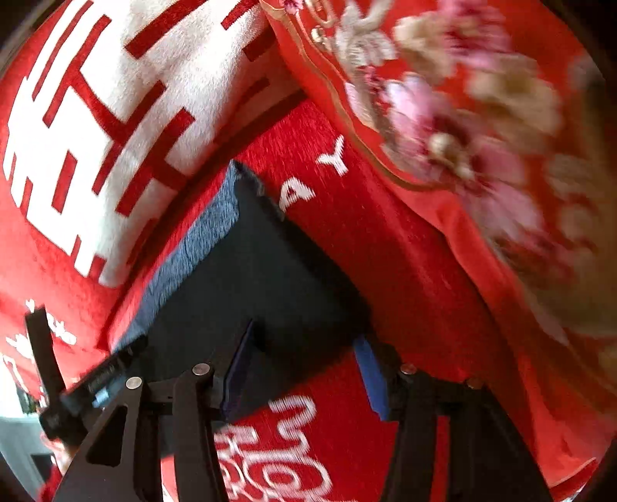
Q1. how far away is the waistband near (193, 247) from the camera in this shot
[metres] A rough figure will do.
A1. 0.20 m.

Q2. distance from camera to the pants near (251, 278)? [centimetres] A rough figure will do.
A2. It's about 16 cm away.

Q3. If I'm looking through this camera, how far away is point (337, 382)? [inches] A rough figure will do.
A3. 5 in.

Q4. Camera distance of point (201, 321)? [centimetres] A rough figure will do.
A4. It's about 18 cm away.

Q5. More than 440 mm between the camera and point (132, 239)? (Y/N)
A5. N

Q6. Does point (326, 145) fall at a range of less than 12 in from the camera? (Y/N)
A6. Y

